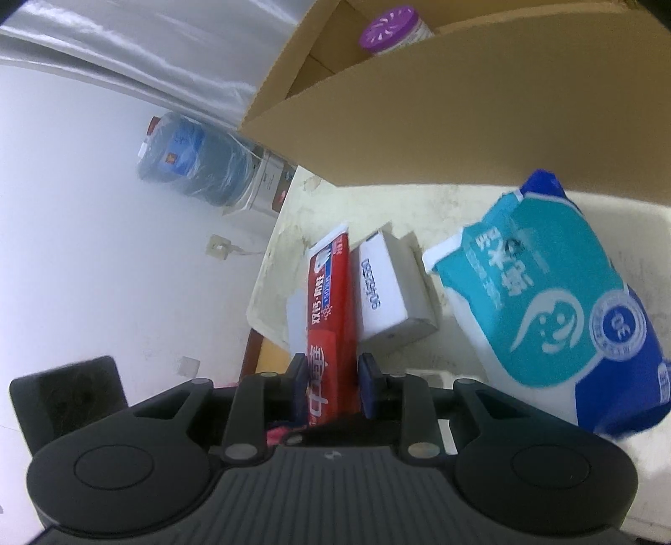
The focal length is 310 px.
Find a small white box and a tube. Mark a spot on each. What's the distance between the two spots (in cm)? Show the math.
Small white box: pixel (389, 293), depth ≈ 15.4 cm
Tube: pixel (329, 302), depth ≈ 14.0 cm
Difference in the image plane ≈ 3.0 cm
Depth difference = 15.4 - 14.0 = 1.4 cm
Total distance = √(difference in the image plane² + depth difference²) = √(3.0² + 1.4²) = 3.3 cm
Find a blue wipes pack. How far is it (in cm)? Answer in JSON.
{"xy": [557, 310], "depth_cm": 7.4}
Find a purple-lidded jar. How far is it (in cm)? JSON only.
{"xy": [392, 29], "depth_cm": 19.3}
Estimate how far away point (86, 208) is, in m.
0.75
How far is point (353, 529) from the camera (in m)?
0.04
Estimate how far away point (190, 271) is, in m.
1.07
